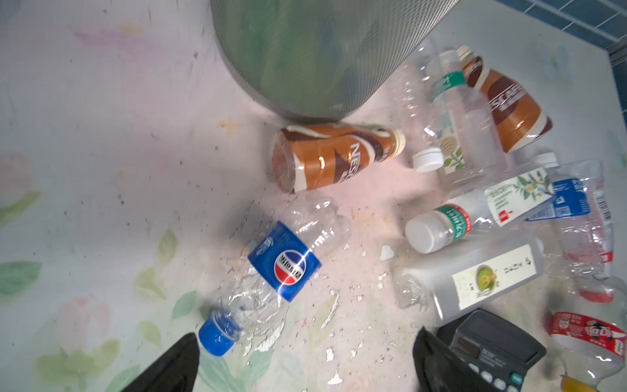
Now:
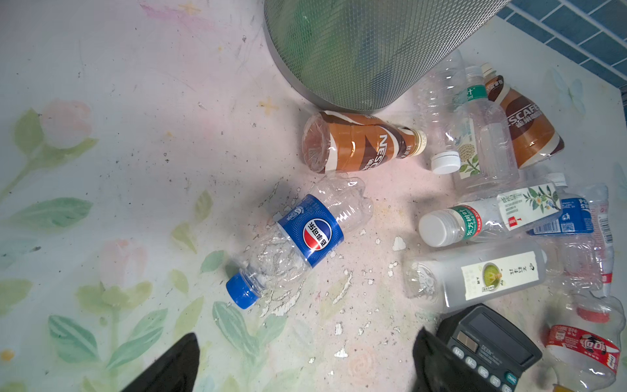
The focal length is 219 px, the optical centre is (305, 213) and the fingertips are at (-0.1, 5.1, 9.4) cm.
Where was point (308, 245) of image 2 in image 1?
[280, 281]
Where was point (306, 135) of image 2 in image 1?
[273, 153]
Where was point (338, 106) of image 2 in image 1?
[305, 116]
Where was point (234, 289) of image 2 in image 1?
[207, 337]
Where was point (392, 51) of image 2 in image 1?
[356, 47]
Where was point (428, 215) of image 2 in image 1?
[413, 220]
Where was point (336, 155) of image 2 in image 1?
[304, 175]
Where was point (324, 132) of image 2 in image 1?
[288, 152]
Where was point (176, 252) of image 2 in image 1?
[142, 301]
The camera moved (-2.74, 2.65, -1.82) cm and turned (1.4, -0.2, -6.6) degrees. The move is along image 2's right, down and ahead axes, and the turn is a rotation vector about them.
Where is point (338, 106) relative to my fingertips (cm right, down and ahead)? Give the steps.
In image 1: (305, 116)
Lens distortion: small
Without the rotation = (305, 116) rotated by (-1.4, 0.2, 6.6) degrees = (316, 123)
Disparity in x = 316 - 338 = -22 px
Pixels from centre = 316 - 305 = 11 px
Depth = (focal length × move right - pixels from centre × move ahead) / disparity = (219 × (-2.74) - 11 × (-1.82)) / (-22) = (-600.06 - (-20.02)) / (-22) = -580.04 / (-22) = 26.4 cm
Right of the camera ≈ 4.0 cm
Down from the camera ≈ -12.1 cm
From the fingertips = (right, down, depth) - fingertips = (4.0, -12.1, 26.4) - (-0.1, 5.1, 9.4) = (4.1, -17.2, 17.0) cm
Between the fingers? no
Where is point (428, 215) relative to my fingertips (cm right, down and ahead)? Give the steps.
In image 1: (413, 220)
Lens distortion: small
Without the rotation = (413, 220) rotated by (-1.4, 0.2, 6.6) degrees = (412, 238)
Disparity in y = 238 - 215 = 23 px
Pixels from centre = 238 - 213 = 25 px
Depth = (focal length × move down - pixels from centre × move ahead) / disparity = (219 × 2.65 - 25 × (-1.82)) / 23 = (580.35 - (-45.5)) / 23 = 625.85 / 23 = 27.2 cm
Right of the camera ≈ 15.3 cm
Down from the camera ≈ 0.1 cm
From the fingertips = (right, down, depth) - fingertips = (15.3, 0.1, 27.2) - (-0.1, 5.1, 9.4) = (15.4, -5.0, 17.8) cm
Between the fingers? no
